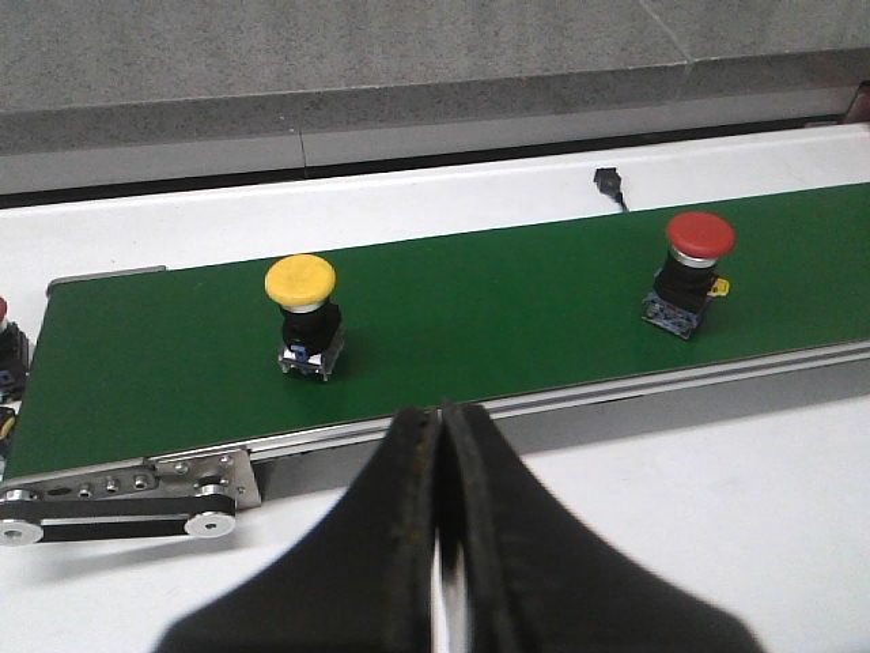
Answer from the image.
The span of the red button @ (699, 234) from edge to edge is 3.7 cm.
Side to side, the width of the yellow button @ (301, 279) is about 3.7 cm.
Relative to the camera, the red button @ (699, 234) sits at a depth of 39.4 cm.
